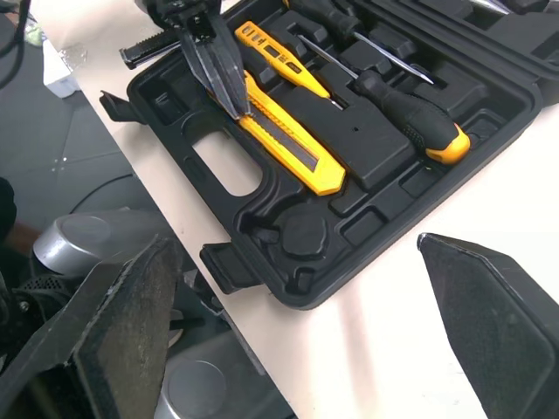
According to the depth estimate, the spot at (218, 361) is 0.339 meters from the camera.
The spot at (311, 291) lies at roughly 0.179 meters from the camera.
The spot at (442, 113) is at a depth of 0.204 meters.
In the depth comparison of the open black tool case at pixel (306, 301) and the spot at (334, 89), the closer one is the open black tool case at pixel (306, 301).
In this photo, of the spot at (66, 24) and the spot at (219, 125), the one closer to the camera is the spot at (219, 125).
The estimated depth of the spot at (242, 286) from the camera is 0.175 meters.
